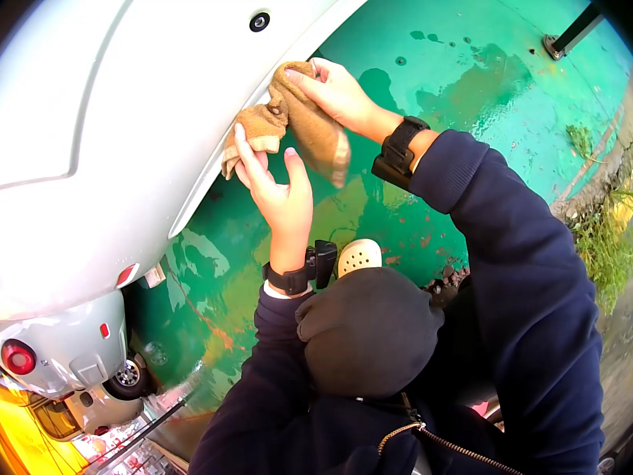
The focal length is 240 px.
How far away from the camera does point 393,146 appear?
224mm

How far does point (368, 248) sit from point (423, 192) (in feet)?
1.072

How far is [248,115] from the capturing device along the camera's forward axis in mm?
231

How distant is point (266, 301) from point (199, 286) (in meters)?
0.694

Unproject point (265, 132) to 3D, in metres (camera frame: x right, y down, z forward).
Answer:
(-0.050, -0.103, 0.220)

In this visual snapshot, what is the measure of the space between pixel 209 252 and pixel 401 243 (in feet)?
2.088

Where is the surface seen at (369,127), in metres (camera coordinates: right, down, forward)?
(0.056, -0.119, 0.240)

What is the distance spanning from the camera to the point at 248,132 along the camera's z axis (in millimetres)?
230

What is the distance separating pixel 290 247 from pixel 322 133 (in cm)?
13.8

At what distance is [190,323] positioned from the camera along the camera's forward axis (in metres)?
1.025

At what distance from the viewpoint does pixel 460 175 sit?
0.171 metres

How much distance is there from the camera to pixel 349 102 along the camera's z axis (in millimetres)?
232

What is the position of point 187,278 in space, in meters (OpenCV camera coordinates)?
(-0.537, 0.163, 0.902)

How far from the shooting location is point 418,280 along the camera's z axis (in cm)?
55.2

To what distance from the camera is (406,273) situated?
1.827 feet

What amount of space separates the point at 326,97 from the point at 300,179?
0.318ft

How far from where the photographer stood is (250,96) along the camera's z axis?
0.231 m

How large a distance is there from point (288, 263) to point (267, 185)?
0.102 meters
